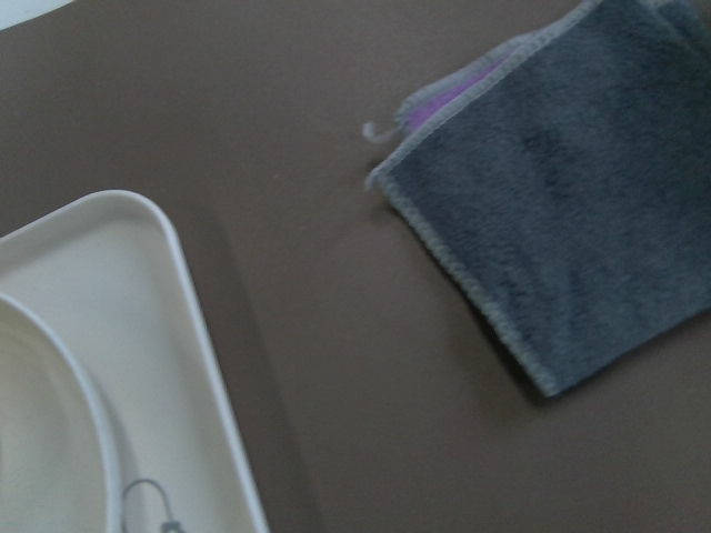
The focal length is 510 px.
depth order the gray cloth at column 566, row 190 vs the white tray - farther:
the white tray
